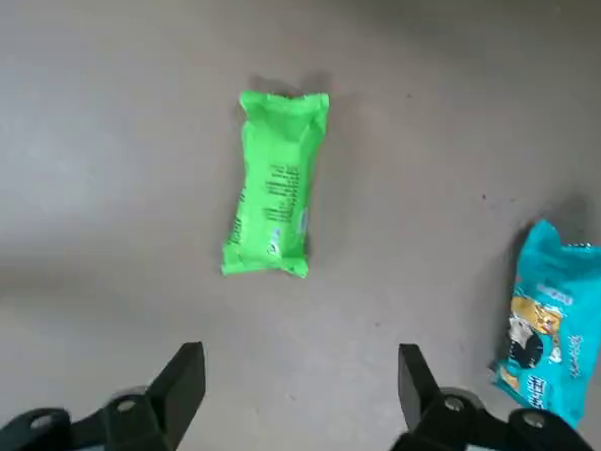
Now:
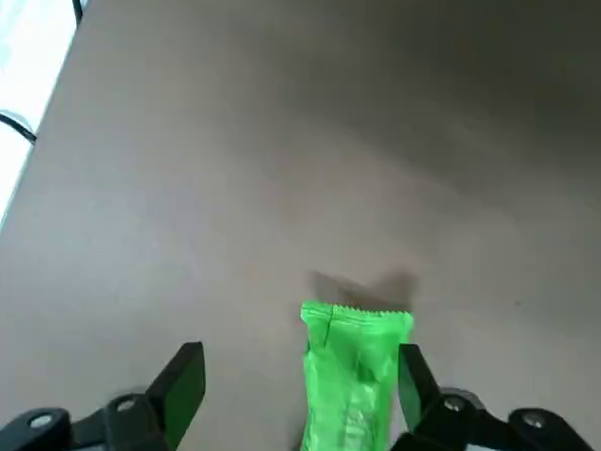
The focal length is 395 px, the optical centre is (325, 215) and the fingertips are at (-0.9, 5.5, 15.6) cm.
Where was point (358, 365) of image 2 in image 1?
[285, 131]
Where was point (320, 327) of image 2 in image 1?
[255, 109]
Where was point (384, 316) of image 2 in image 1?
[306, 99]
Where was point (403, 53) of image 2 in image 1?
out of view
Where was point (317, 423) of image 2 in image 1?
[250, 172]
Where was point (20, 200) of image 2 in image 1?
out of view
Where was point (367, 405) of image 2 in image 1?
[291, 158]
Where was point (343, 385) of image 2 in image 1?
[272, 144]
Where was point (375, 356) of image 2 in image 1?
[298, 126]
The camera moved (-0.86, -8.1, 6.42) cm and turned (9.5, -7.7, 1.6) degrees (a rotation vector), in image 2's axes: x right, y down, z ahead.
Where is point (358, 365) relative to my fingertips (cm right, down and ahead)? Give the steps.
In image 1: (285, 131)
Lens distortion: small
With the camera's turn undone = (285, 131) rotated by (-9.5, 7.7, -1.6) degrees = (337, 198)
Parallax in y = 198 - 365 = -167 px
Pixels from centre = 198 - 215 = -17 px
Depth = (focal length · move down - pixels from centre · move ahead) / parallax = (395 · (-8.1) - (-17) · 6.42) / (-167) = (-3199.5 - (-109.14)) / (-167) = -3090.36 / (-167) = 18.5 cm
Right of the camera = (x - centre x) · depth / focal length = (358 - 325) · 18.5 / 395 = 1.5 cm
Down from the camera = (y - centre y) · depth / focal length = (365 - 215) · 18.5 / 395 = 7.0 cm
From the fingertips = (right, down, depth) - fingertips = (1.5, 7.0, 18.5) - (-0.9, 5.5, 15.6) = (2.4, 1.5, 2.9) cm
Would the fingertips close on that exact spot? no
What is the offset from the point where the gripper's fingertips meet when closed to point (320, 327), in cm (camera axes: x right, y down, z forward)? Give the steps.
In image 1: (255, 109)
Lens distortion: small
With the camera's turn undone = (255, 109) rotated by (-9.5, 7.7, -1.6) degrees = (308, 179)
Parallax in y = 179 - 327 = -148 px
Pixels from centre = 179 - 215 = -36 px
Depth = (focal length · move down - pixels from centre · move ahead) / parallax = (395 · (-8.1) - (-36) · 6.42) / (-148) = (-3199.5 - (-231.12)) / (-148) = -2968.38 / (-148) = 20.1 cm
Right of the camera = (x - centre x) · depth / focal length = (320 - 325) · 20.1 / 395 = -0.3 cm
Down from the camera = (y - centre y) · depth / focal length = (327 - 215) · 20.1 / 395 = 5.7 cm
From the fingertips = (right, down, depth) - fingertips = (-0.3, 5.7, 20.1) - (-0.9, 5.5, 15.6) = (0.6, 0.2, 4.5) cm
Would the fingertips close on that exact spot? no
